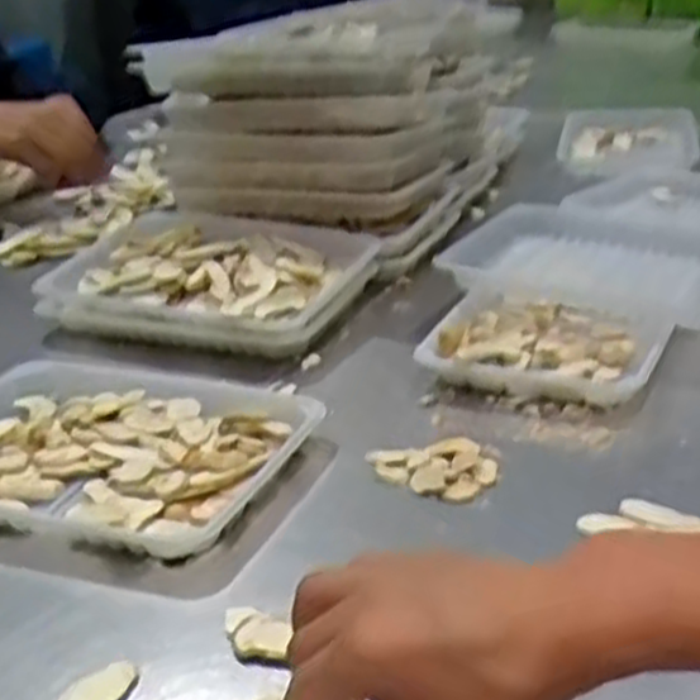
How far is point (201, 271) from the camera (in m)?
0.775
